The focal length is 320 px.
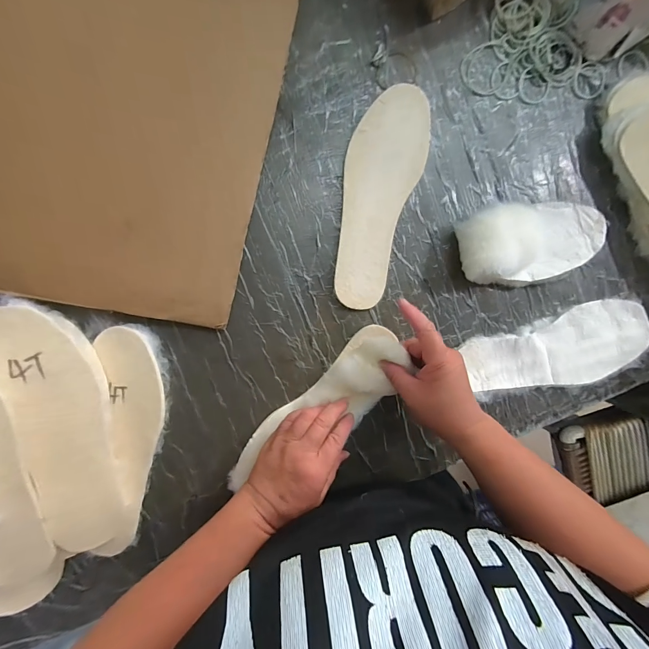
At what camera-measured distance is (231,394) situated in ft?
1.289

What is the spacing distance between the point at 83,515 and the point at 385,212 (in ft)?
1.539

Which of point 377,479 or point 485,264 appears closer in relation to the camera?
point 485,264

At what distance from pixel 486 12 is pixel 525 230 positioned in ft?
0.844

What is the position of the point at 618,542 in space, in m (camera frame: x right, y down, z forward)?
(0.248, 0.184, 0.269)

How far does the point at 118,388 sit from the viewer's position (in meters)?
0.357

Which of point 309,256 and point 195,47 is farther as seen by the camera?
point 195,47

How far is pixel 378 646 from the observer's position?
172 mm

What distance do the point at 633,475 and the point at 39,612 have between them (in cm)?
104.1

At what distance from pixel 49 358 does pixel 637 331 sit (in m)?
0.682

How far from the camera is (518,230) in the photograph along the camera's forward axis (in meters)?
0.360

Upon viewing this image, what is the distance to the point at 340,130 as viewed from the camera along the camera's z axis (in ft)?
1.224

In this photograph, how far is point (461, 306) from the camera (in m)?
0.408

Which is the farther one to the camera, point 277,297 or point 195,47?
point 195,47

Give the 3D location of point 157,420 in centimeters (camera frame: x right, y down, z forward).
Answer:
(-18.7, 10.8, 35.9)

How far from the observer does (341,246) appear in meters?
0.382

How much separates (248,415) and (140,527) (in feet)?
0.602

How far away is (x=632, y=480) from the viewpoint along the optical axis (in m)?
0.683

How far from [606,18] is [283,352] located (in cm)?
51.2

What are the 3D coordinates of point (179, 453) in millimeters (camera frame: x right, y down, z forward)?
(-176, 157, 388)

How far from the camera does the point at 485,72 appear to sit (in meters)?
0.378

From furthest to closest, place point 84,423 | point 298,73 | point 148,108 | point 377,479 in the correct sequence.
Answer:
1. point 148,108
2. point 377,479
3. point 298,73
4. point 84,423

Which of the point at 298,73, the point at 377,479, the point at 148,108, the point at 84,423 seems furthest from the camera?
the point at 148,108
